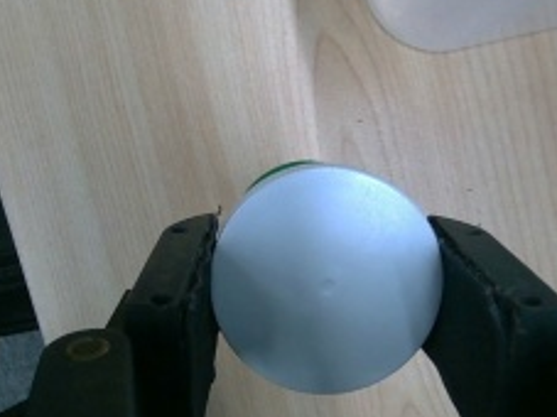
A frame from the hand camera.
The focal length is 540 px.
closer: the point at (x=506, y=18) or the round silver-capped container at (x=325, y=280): The round silver-capped container at (x=325, y=280).
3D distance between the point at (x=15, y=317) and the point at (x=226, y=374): 21.0 cm.
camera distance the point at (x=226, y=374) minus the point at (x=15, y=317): -14.2 cm.
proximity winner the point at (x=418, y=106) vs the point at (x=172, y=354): The point at (x=172, y=354).
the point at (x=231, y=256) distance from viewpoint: 8.6 cm.
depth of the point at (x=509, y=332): 7.1 cm.
